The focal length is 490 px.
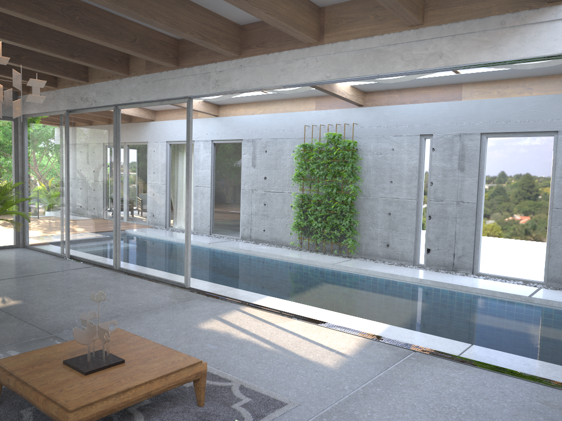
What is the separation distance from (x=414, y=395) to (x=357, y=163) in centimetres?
644

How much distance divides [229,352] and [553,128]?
6.27 m

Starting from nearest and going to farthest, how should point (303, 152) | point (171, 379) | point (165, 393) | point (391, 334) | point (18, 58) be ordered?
1. point (171, 379)
2. point (165, 393)
3. point (391, 334)
4. point (18, 58)
5. point (303, 152)

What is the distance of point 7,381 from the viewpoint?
10.5ft

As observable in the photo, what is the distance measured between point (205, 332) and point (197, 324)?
0.99 ft

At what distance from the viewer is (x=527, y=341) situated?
5.38 metres

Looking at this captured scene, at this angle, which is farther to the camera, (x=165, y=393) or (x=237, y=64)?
(x=237, y=64)

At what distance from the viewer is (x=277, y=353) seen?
4.63m

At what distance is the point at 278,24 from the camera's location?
190 inches

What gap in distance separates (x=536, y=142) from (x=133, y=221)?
667 cm

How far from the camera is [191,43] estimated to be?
21.5 ft

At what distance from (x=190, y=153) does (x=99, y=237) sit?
277 cm

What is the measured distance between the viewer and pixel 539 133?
784cm

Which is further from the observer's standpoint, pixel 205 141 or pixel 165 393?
pixel 205 141

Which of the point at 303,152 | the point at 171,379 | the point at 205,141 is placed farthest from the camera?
the point at 205,141

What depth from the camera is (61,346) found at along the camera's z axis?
3724 mm

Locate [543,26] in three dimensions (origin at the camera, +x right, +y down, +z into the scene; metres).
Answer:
(2.13, -1.49, 3.94)

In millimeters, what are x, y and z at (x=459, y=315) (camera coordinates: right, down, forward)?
(2308, 1362, 6306)

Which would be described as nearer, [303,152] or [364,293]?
[364,293]

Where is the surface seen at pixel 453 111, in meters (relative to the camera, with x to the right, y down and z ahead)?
(3.07, -1.76, 8.66)

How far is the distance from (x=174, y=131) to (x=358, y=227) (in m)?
4.41

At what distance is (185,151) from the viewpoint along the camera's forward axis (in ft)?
22.9

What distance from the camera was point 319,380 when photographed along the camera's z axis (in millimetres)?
4059
